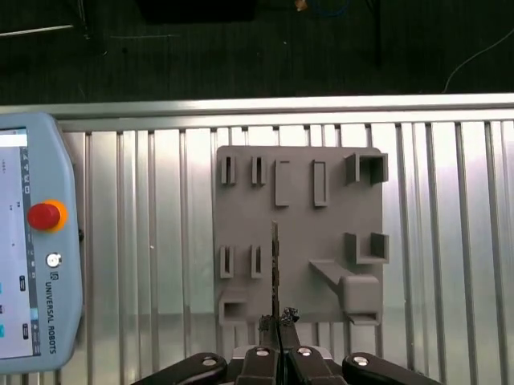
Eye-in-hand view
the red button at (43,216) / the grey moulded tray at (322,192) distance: 31.2 cm.
